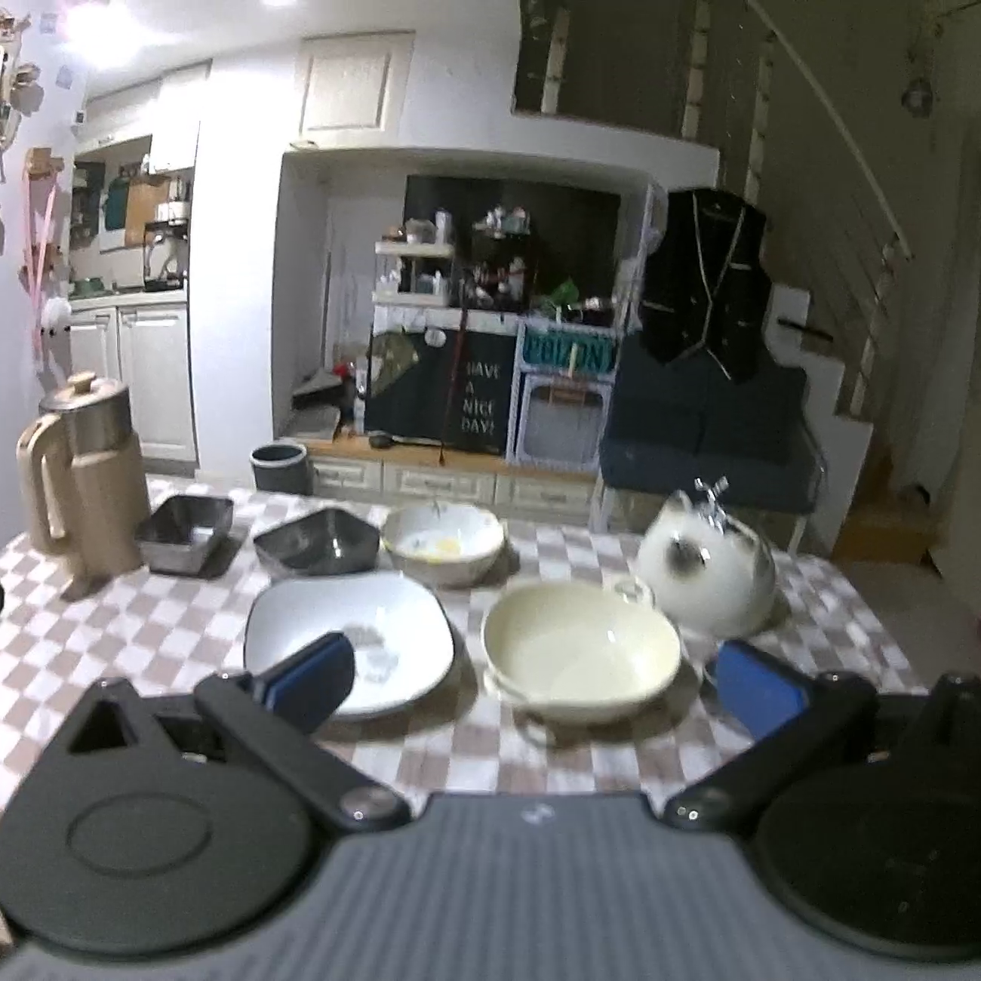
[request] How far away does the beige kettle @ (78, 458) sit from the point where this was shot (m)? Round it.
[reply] 0.46 meters
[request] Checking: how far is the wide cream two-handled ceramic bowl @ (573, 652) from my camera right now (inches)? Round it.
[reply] 21 inches
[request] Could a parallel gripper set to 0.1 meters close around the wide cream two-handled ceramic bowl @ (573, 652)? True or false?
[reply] false
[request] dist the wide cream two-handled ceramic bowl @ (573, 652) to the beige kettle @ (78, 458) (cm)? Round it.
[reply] 58 centimeters
